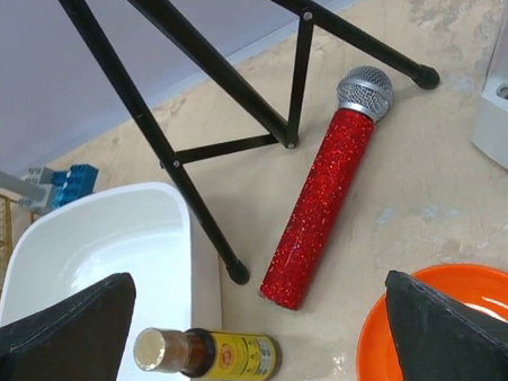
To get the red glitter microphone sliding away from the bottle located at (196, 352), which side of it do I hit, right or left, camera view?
Left

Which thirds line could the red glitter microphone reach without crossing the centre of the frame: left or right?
Right

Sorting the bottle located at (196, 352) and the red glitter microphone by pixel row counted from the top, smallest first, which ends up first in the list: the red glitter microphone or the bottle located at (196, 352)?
The red glitter microphone

